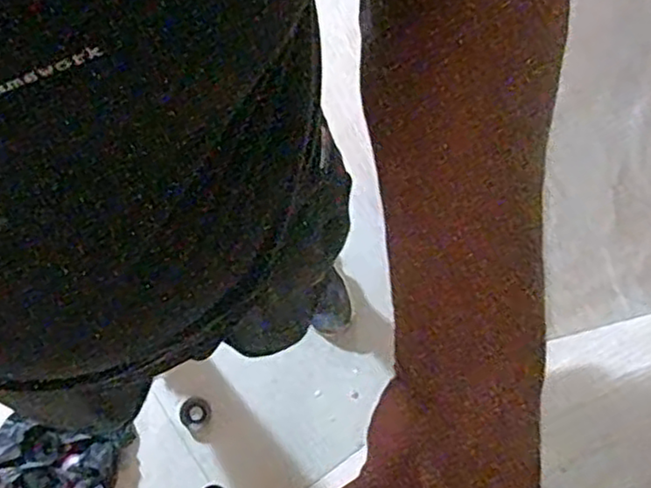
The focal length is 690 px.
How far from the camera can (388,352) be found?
1.336m

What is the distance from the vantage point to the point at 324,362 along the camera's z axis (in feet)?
4.430

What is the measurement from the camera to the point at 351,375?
1335mm

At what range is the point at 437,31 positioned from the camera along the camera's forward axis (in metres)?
0.336

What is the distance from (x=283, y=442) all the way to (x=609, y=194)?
31.55 inches

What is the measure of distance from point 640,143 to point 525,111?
1.265 ft

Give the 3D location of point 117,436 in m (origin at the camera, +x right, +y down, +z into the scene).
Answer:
(-0.392, 0.361, 1.262)

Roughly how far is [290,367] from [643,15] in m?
0.953

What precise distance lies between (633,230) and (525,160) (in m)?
0.470

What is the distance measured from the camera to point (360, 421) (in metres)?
1.311

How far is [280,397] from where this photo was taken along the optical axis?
1.332 m

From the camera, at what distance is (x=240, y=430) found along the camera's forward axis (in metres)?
1.310

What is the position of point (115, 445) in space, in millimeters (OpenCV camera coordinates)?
(-394, 374, 1254)

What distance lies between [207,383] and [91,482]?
0.274 m

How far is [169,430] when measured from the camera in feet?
4.290

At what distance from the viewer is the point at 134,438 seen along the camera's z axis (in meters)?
1.289

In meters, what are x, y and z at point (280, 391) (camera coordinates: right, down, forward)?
(-0.092, 0.286, 1.337)

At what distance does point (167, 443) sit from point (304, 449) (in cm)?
26.3
